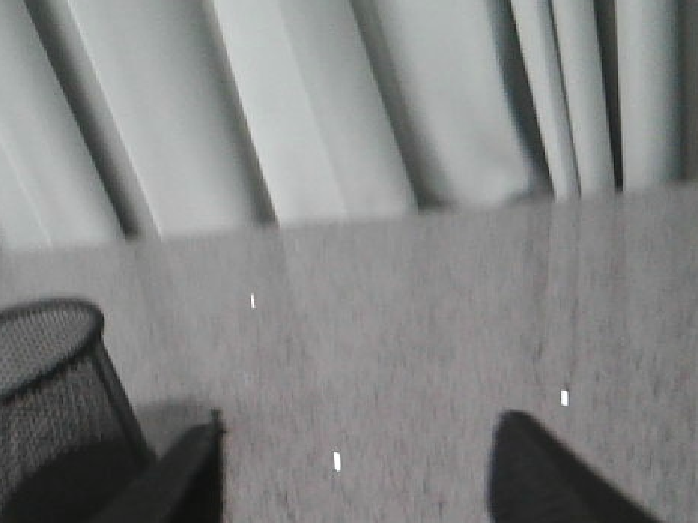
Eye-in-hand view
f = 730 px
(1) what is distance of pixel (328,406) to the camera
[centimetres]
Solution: Roughly 40.9 cm.
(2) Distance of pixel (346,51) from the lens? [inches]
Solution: Approximately 22.5 in.
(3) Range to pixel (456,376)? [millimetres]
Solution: Looks like 409 mm.
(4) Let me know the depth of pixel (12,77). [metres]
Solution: It's 0.624 m away.
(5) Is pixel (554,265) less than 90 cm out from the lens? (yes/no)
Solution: Yes
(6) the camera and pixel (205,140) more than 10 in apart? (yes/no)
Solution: Yes
